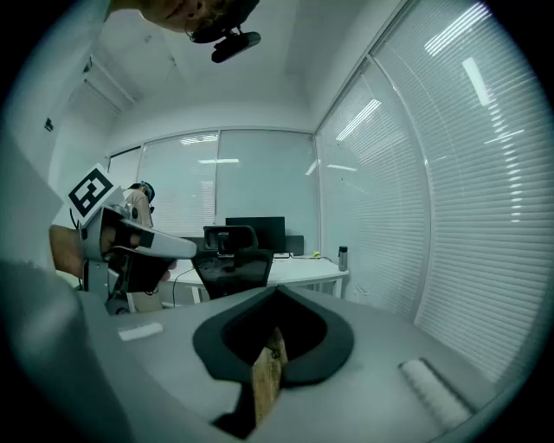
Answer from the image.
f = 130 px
Is pixel x=195, y=229 in excess of 2.8 m from the lens? Yes or no?
No
How far back from the lens is pixel x=235, y=118?
1.35 m
Need the farther of pixel x=350, y=269 and pixel x=210, y=151 from the camera.
Pixel x=210, y=151
What is the distance between the camera and pixel x=348, y=265?
1.07 m
depth of pixel x=313, y=237
1.55 m
What's the straight distance from pixel x=311, y=215 over to pixel x=313, y=237?
0.26 m
